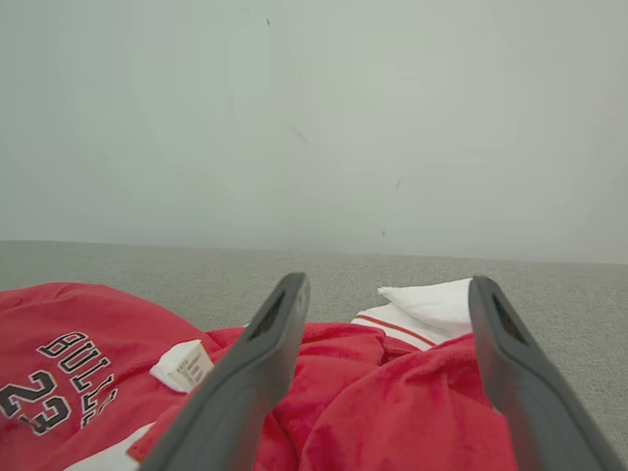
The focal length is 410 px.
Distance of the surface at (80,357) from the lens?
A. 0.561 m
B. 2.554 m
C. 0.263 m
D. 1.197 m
C.
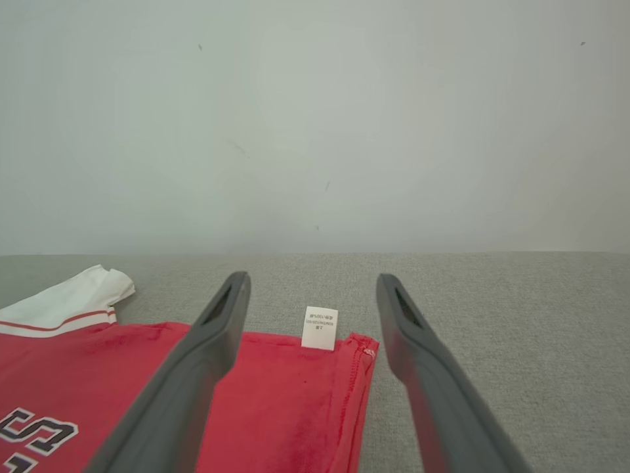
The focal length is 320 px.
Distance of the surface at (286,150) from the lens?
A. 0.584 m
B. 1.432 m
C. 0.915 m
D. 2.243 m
A.
